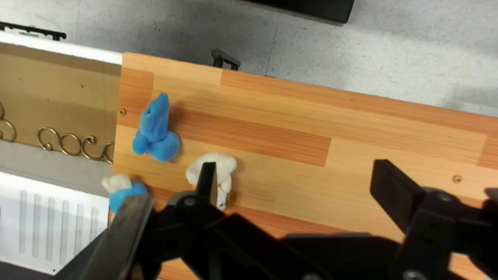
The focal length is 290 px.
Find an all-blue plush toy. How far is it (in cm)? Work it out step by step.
Pixel: (156, 141)
Edges: (152, 155), (169, 103)
Size in pixels = √((169 − 152)² + (155 − 103)²) = 55 px
Actual size ≈ 5.6 cm
Depth = focal length × actual size / size in pixels = 290 × 5.6 / 55 = 29.5 cm
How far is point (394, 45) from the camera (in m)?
0.791
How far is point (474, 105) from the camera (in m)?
0.795
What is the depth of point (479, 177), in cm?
27.4
